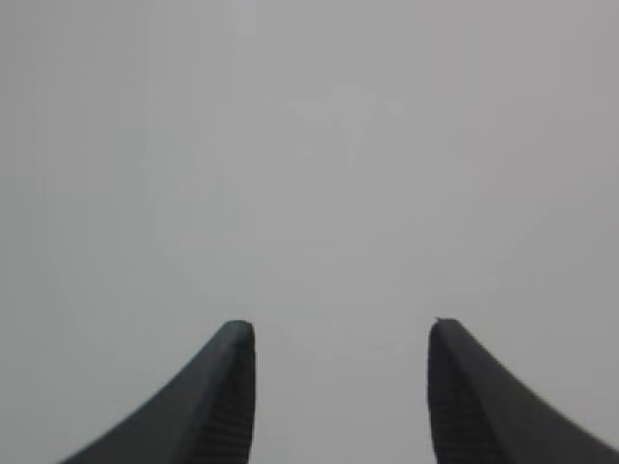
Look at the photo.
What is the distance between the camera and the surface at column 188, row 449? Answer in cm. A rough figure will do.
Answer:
8 cm
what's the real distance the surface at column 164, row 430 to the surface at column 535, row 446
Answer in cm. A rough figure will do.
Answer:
5 cm
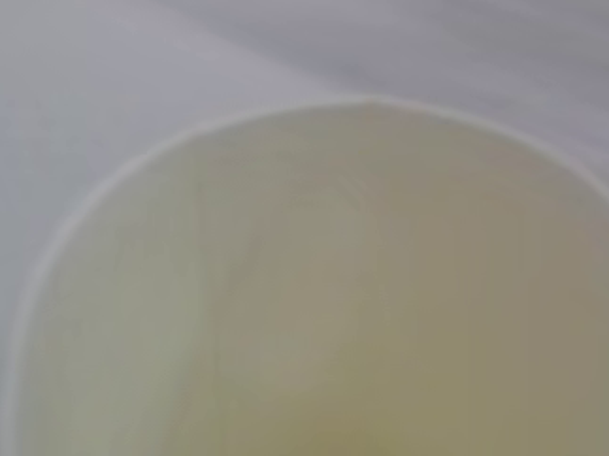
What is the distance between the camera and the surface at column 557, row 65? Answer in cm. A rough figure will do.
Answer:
40 cm
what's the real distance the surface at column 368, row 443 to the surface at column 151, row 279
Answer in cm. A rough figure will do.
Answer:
5 cm
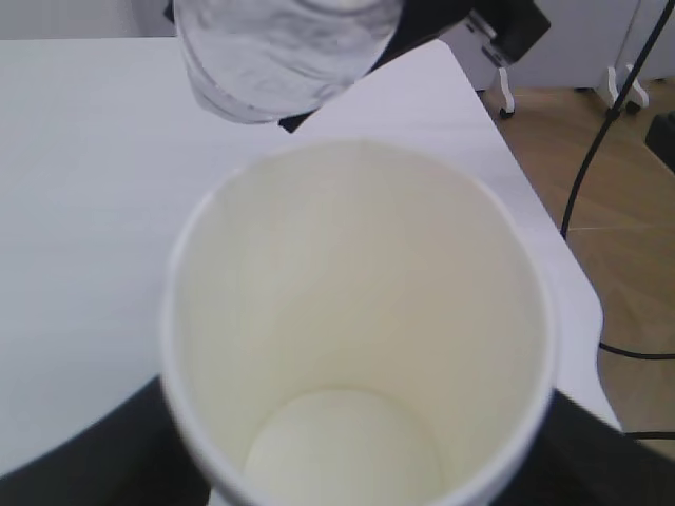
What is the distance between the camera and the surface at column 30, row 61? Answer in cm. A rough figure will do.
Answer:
47 cm
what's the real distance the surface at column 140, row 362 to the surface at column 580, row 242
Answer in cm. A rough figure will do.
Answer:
125 cm
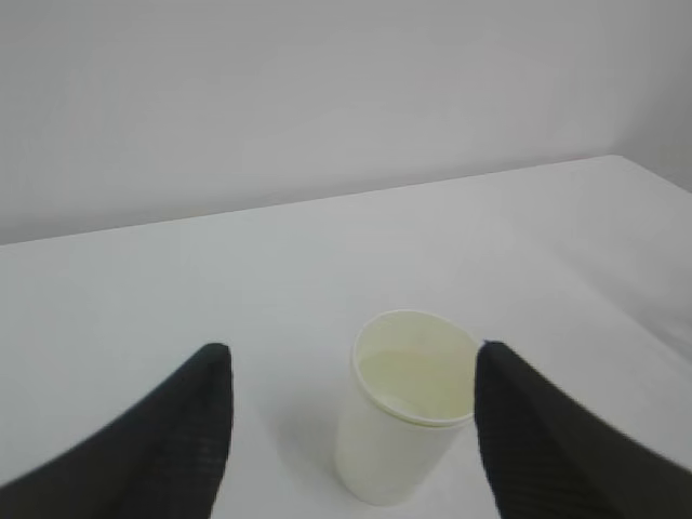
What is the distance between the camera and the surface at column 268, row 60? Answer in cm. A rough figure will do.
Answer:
43 cm
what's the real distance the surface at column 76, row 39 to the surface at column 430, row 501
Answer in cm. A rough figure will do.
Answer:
36 cm
